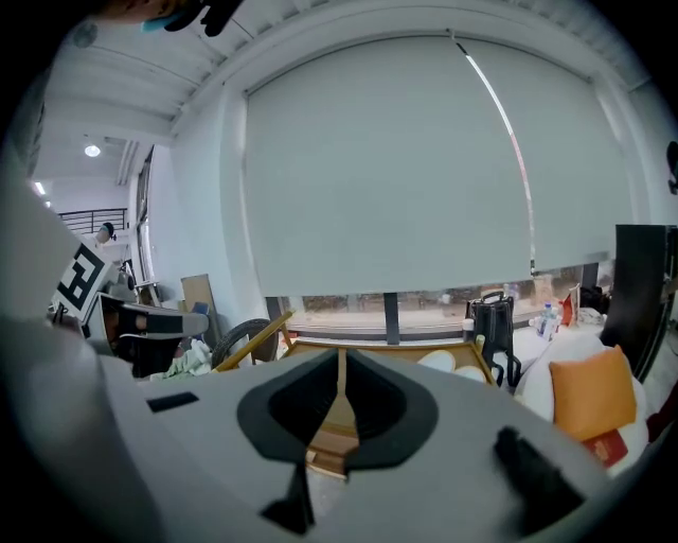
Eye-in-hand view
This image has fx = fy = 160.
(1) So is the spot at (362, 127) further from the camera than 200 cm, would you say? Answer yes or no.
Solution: No
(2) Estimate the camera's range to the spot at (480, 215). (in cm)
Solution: About 61.9 cm
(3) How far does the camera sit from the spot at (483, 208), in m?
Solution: About 0.607 m
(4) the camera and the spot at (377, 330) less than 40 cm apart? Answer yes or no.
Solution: No
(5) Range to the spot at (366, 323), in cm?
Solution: About 115.2 cm
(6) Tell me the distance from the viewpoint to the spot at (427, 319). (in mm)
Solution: About 1053 mm
